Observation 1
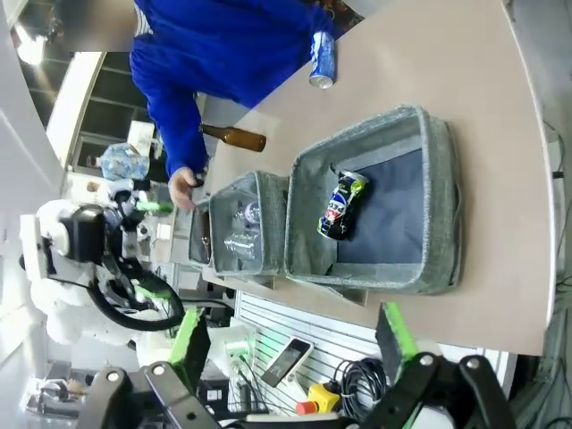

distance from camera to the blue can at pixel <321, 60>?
62.5 centimetres
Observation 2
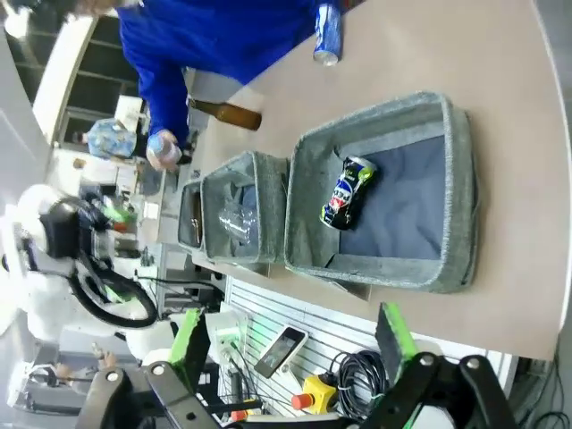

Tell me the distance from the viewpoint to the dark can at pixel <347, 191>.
46.9 centimetres
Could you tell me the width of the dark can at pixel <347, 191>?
4.8 centimetres
